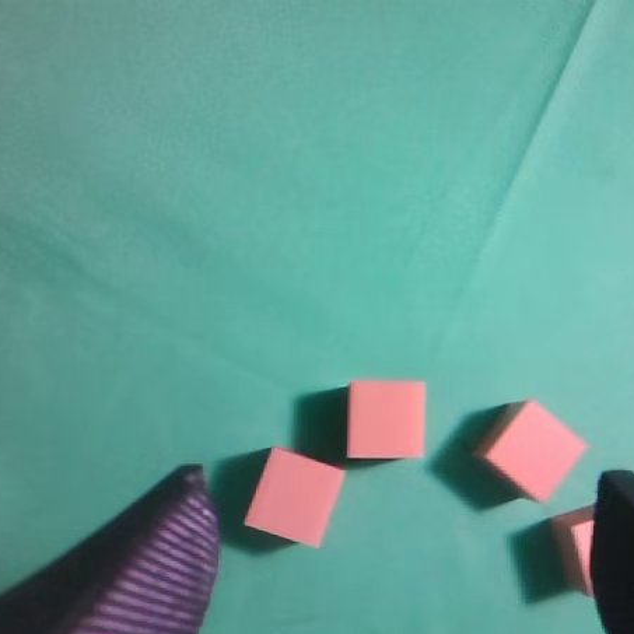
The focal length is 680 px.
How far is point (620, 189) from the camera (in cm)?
33.7
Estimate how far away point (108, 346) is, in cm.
29.8
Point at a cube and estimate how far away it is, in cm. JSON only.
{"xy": [297, 493], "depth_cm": 26.7}
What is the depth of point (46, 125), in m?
0.311
